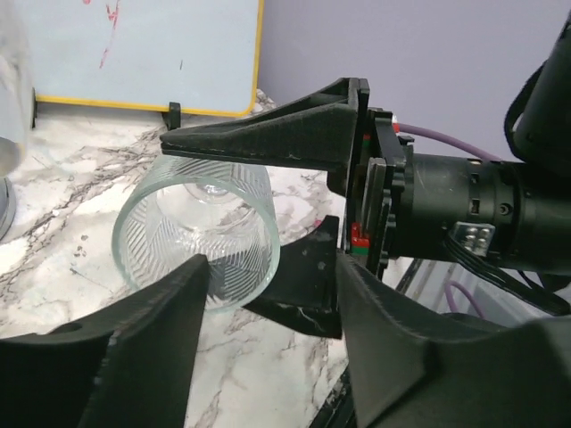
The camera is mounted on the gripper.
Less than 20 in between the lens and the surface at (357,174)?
yes

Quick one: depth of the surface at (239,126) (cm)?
15.1

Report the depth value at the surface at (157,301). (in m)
0.094

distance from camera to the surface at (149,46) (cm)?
40.5

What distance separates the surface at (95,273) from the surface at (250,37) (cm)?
34.5

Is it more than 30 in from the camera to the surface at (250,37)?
no

